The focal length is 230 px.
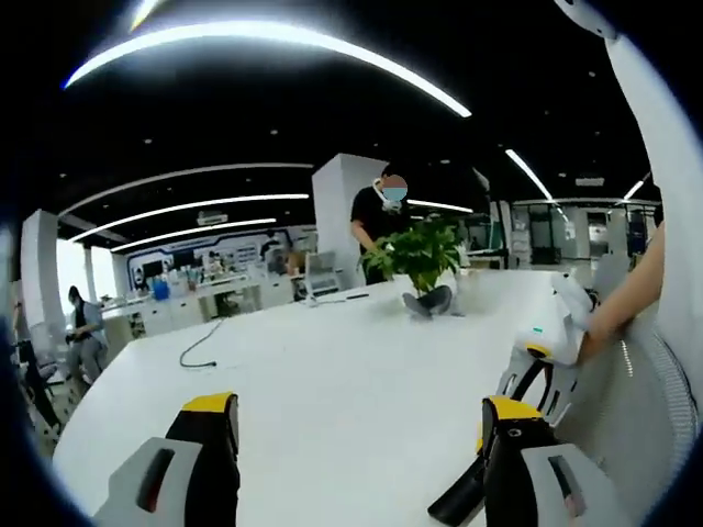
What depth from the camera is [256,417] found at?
1.002 ft

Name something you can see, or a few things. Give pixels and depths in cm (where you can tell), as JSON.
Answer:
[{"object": "thin cable", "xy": [188, 349]}, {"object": "potted plant", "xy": [423, 264], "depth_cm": 75.6}, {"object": "remote control", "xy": [459, 503]}]

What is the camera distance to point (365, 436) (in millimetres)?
265

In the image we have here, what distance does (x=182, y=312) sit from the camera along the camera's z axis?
197.7cm

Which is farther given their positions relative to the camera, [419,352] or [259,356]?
[259,356]

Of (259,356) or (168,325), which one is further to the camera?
(168,325)

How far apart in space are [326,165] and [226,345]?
11.781 ft

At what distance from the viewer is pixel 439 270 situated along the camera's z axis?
755 mm

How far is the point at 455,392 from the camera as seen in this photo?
33.0 cm

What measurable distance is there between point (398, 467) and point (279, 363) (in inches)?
15.13

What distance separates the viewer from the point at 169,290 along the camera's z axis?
94.92 inches

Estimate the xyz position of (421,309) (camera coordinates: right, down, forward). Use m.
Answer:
(0.181, 0.076, 0.702)

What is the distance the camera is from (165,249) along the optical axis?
3.721 meters

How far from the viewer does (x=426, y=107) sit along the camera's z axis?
2114mm

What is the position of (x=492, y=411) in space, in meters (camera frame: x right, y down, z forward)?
(0.060, 0.059, 0.084)

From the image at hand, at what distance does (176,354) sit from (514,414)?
850 millimetres

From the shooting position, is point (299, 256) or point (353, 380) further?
point (299, 256)

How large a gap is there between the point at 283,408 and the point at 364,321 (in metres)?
0.460
